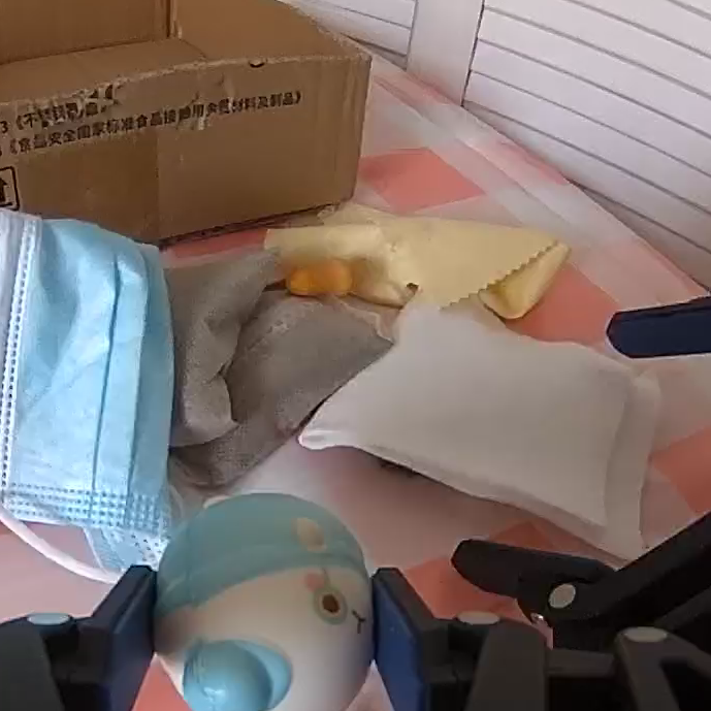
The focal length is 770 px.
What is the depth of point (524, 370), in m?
0.253
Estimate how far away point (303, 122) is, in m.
0.306
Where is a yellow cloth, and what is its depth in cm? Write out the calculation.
Position in the image: (440, 261)
Opposite edges: (264, 242), (555, 278)
Span in pixels = √((555 − 264)² + (278 − 242)²) = 293 px
Real span ≈ 11.8 cm
Distance from the camera = focal length × real span / span in pixels = 770 × 11.8 / 293 = 31.0 cm
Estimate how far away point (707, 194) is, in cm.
42.9
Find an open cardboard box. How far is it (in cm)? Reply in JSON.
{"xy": [68, 142], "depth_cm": 26.5}
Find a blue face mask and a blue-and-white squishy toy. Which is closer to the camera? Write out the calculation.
Blue face mask: at (68, 390), depth ≈ 20.8 cm
Blue-and-white squishy toy: at (264, 617), depth ≈ 12.5 cm
Comparison: 12.5 < 20.8
Answer: blue-and-white squishy toy
